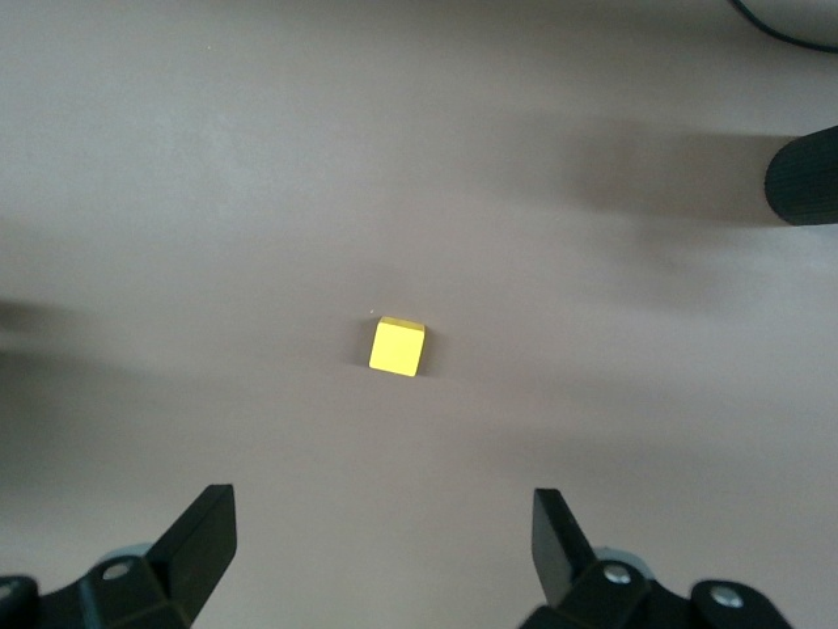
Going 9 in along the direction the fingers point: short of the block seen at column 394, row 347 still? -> Yes
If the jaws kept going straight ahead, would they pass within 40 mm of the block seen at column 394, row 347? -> Yes
